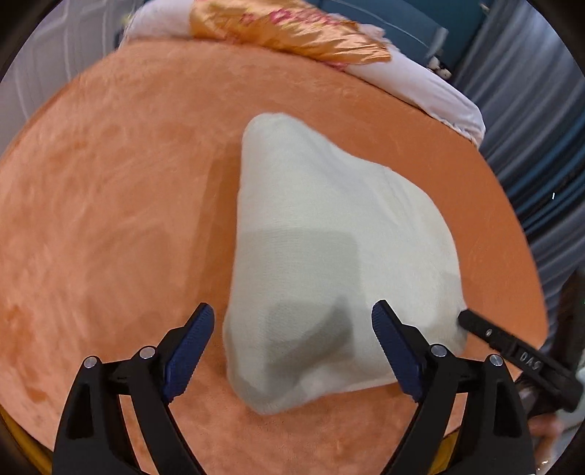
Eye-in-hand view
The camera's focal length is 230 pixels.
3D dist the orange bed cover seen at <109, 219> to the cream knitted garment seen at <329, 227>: 220 millimeters
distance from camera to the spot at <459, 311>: 174 millimeters
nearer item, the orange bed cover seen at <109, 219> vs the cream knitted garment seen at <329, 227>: The cream knitted garment
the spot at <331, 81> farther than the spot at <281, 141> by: 315 millimeters
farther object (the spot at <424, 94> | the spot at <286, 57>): The spot at <424, 94>
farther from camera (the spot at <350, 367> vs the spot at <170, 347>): The spot at <350, 367>
